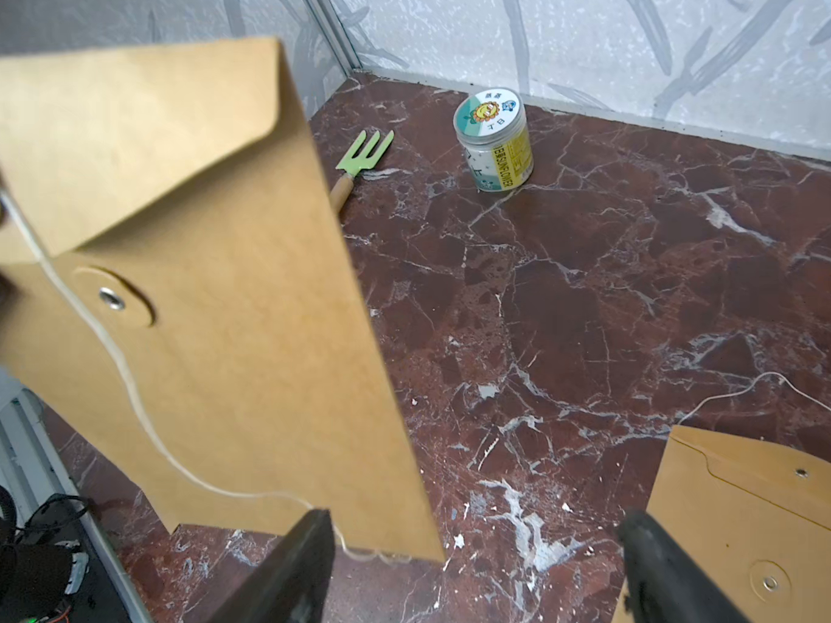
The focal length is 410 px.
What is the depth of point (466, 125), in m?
0.479
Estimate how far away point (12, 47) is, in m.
0.483
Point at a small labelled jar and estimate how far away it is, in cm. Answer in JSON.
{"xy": [488, 117], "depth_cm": 47.4}
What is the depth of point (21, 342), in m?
0.156
